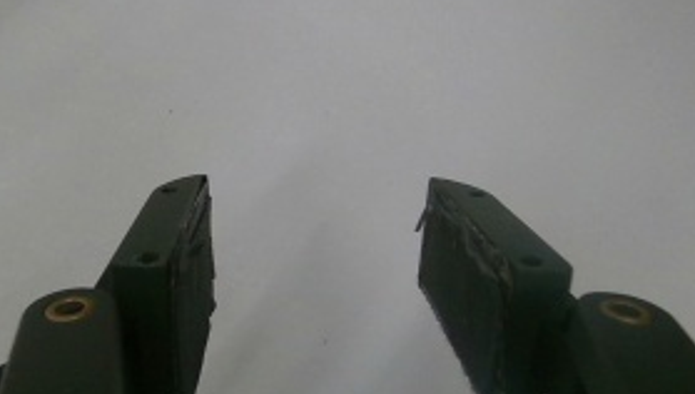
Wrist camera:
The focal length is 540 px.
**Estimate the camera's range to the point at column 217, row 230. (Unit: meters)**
0.158 meters

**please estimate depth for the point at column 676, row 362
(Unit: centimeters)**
6.9 centimeters

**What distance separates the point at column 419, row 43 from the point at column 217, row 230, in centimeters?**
9.4 centimeters

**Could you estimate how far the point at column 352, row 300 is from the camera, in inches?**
6.1 inches

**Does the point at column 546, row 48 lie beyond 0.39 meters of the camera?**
Nope

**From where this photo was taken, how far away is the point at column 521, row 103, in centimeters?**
18.8 centimeters

